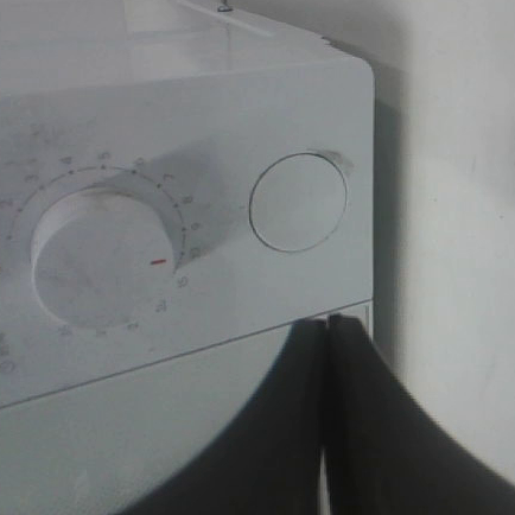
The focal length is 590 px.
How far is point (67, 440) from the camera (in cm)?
19.6
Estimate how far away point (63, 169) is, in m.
0.17
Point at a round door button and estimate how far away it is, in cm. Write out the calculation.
Location: (298, 199)
Endpoints: (261, 239), (335, 166)
Apparent size = sqrt((335 - 261)^2 + (239 - 166)^2) = 104 px
True size: about 3.5 cm
Distance from the camera = focal length * true size / apparent size = 590 * 3.5 / 104 = 19.9 cm
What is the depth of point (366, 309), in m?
0.23
